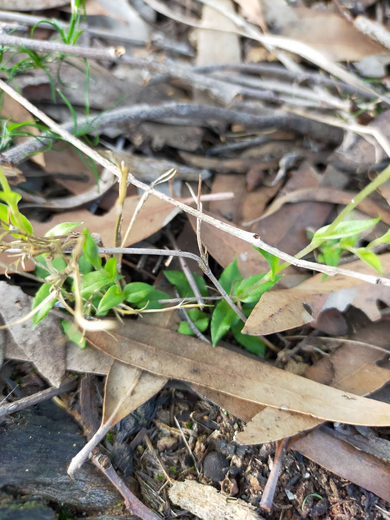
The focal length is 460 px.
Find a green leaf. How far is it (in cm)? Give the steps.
Location: (344, 229)
Opposite edges: (313, 237), (380, 219)
Size in pixels = √((380 − 313)² + (237 − 219)²) = 69 px
Actual size ≈ 2.4 cm
Distance from the camera = focal length × actual size ÷ size in pixels = 460 × 2.4 ÷ 69 = 16.0 cm
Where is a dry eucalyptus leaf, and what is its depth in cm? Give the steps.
Location: (124, 388)
Opposite edges: (103, 407), (154, 374)
Size in pixels = √((154 − 103)² + (407 − 374)²) = 61 px
Actual size ≈ 2.4 cm
Distance from the camera = focal length × actual size ÷ size in pixels = 460 × 2.4 ÷ 61 = 18.1 cm
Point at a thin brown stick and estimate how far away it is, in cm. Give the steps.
Location: (274, 474)
Opposite edges: (264, 509), (285, 437)
Size in pixels = √((285 − 264)² + (509 − 437)²) = 75 px
Actual size ≈ 2.7 cm
Distance from the camera = focal length × actual size ÷ size in pixels = 460 × 2.7 ÷ 75 = 16.6 cm
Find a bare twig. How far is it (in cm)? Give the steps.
Location: (185, 269)
Opposite edges: (167, 229), (200, 304)
Size in pixels = √((200 − 167)² + (304 − 229)²) = 82 px
Actual size ≈ 3.6 cm
Distance from the camera = focal length × actual size ÷ size in pixels = 460 × 3.6 ÷ 82 = 20.2 cm
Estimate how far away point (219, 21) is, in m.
0.271
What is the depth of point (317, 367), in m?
0.194
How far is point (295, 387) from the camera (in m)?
0.180
